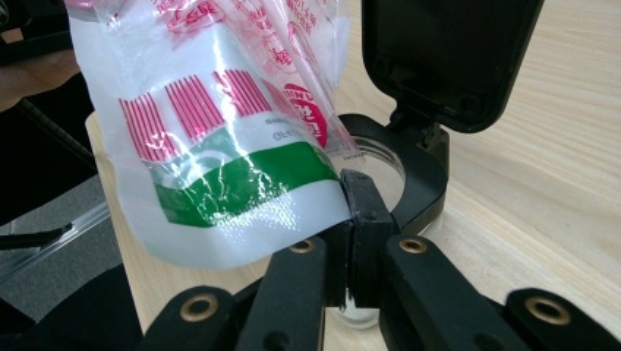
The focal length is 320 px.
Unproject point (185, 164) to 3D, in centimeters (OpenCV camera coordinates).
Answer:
(-3.2, -0.3, 8.2)

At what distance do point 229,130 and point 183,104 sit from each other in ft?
0.049

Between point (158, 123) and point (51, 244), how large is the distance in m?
1.523

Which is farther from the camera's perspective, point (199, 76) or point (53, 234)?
point (53, 234)

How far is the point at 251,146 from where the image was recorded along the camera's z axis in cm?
8.2

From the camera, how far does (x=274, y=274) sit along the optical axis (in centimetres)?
6.3

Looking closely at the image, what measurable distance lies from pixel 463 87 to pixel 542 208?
12.4cm

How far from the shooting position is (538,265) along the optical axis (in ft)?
0.575

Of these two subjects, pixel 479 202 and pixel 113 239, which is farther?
pixel 113 239

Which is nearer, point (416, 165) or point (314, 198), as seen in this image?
point (314, 198)

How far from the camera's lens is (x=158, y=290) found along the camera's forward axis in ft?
0.752

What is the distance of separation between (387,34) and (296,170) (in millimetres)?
95

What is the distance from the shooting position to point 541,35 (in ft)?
0.977

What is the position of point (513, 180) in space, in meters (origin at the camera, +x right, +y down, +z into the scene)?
(0.136, 0.004, 0.211)

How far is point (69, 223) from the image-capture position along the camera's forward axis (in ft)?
4.244

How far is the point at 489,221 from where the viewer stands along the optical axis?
0.649 feet

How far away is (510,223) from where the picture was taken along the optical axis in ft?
0.635

